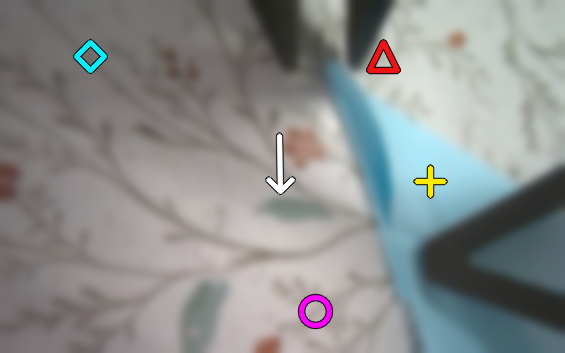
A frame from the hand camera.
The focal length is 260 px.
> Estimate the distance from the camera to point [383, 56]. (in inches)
4.3 inches
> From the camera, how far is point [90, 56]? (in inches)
3.6 inches
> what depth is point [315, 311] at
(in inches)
3.5 inches
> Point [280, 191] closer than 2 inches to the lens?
no
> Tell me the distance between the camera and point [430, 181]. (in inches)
4.1 inches
